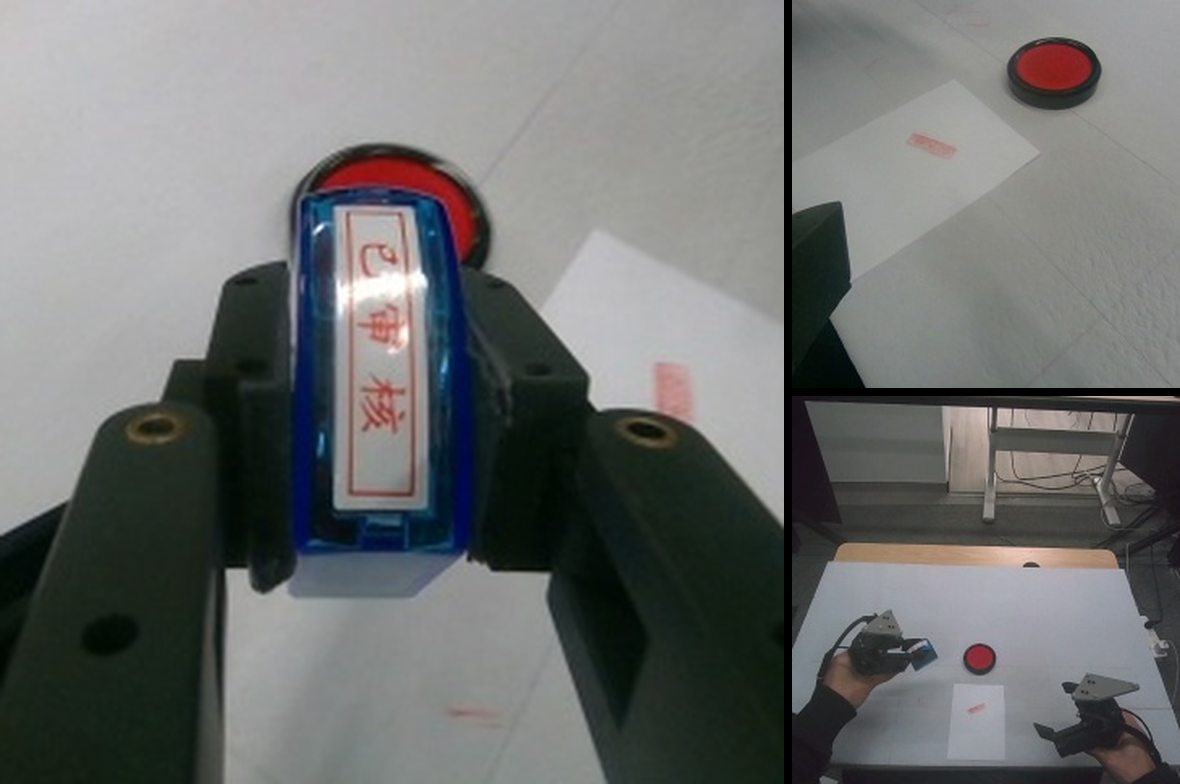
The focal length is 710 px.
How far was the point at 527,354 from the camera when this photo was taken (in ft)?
0.30

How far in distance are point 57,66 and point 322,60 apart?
0.351ft

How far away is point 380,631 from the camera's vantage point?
183 millimetres

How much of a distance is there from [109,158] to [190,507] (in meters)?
0.22

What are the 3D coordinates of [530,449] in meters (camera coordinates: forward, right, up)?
(0.090, 0.017, -0.007)

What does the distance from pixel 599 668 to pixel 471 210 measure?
19.0 cm

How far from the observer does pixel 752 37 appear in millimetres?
339

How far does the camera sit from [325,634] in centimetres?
18.0

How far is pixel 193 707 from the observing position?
4.7 centimetres

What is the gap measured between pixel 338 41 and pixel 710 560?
29.0 centimetres

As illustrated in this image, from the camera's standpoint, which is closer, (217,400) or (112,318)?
(217,400)

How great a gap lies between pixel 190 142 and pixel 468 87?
11.7 cm

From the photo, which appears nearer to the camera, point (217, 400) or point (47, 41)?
point (217, 400)

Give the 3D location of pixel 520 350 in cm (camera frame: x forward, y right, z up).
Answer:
(9.3, 1.6, 0.5)

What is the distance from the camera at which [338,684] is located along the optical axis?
6.90 inches

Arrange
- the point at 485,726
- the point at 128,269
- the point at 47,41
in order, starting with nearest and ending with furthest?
the point at 485,726 < the point at 128,269 < the point at 47,41

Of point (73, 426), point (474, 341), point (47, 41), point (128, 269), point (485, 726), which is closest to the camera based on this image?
point (474, 341)

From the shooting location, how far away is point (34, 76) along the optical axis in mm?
264

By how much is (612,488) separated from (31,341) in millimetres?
191

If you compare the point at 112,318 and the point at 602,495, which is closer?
the point at 602,495

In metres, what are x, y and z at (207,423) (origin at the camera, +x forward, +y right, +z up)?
(0.079, -0.021, -0.004)

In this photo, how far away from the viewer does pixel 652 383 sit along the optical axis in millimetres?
235

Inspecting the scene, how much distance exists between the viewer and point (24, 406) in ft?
0.65
